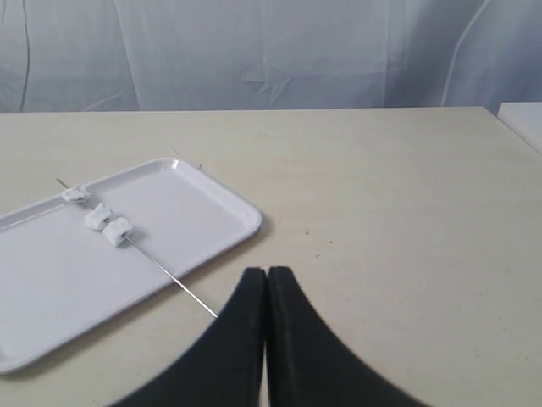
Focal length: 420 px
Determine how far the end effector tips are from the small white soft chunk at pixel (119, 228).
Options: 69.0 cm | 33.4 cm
33.4 cm
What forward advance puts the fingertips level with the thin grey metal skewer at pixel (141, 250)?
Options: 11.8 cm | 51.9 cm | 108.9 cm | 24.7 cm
24.7 cm
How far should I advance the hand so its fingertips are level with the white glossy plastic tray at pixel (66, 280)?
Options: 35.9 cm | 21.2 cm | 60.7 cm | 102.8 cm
21.2 cm
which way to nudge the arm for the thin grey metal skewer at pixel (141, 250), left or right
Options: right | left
left
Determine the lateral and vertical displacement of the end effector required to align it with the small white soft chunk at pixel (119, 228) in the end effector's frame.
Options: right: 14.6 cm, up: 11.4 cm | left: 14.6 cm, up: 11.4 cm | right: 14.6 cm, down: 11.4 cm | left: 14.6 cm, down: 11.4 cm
left: 14.6 cm, down: 11.4 cm
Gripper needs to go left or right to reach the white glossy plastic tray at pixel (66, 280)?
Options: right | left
left
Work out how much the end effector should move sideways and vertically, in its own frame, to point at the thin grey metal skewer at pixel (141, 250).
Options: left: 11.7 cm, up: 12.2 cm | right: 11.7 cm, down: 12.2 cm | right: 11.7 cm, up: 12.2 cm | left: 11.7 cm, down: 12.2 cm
left: 11.7 cm, down: 12.2 cm
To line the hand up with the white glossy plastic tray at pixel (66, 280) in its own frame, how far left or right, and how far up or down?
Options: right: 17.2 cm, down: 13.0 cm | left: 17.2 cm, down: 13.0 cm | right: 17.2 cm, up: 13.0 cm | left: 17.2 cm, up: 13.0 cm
left: 17.2 cm, down: 13.0 cm
